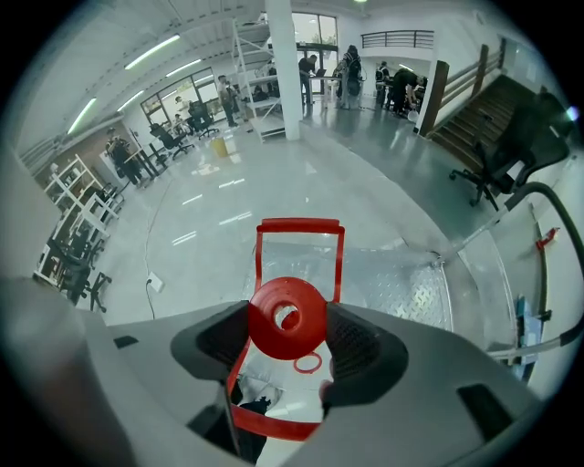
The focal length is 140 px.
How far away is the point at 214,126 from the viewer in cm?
389.6

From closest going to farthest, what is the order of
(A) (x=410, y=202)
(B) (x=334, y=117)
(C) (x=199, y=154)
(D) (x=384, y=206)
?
(A) (x=410, y=202)
(D) (x=384, y=206)
(B) (x=334, y=117)
(C) (x=199, y=154)

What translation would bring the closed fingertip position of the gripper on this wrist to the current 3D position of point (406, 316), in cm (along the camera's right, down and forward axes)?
(50.3, 29.0, 33.4)

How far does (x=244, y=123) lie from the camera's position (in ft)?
10.569

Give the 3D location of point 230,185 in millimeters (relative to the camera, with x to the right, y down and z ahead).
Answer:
(-674, -565, 1421)

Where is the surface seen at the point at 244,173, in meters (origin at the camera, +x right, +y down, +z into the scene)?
(-0.559, -0.748, 1.525)

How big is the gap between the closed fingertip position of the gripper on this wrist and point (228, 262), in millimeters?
917

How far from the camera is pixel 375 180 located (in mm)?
925

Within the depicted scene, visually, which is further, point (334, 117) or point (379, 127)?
point (334, 117)

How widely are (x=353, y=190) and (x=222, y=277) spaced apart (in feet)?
4.180

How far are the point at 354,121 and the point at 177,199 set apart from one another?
8.939 feet

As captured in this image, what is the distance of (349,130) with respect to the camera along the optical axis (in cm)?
135.5

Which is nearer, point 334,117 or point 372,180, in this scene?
point 372,180

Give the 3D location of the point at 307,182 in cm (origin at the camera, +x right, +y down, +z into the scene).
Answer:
(16.5, -51.4, 127.6)

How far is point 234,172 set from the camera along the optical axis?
157.2 cm

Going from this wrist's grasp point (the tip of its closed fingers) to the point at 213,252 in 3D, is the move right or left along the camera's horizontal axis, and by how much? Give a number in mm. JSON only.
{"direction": "left", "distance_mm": 582}

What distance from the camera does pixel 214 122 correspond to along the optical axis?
442.1 cm

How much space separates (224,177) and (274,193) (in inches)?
32.28

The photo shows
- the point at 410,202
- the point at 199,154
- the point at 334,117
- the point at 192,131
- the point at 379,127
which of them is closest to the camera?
the point at 410,202

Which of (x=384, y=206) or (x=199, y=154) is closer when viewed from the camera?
(x=384, y=206)

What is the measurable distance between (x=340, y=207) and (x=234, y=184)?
1131mm

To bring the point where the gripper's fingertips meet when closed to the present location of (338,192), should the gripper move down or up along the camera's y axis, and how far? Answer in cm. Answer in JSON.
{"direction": "up", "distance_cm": 43.5}

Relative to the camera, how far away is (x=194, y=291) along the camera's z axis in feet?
2.643

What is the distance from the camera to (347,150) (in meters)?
1.087

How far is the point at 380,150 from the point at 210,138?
395.1 centimetres

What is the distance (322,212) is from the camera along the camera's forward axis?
41.27 inches

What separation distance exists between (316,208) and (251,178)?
0.850m
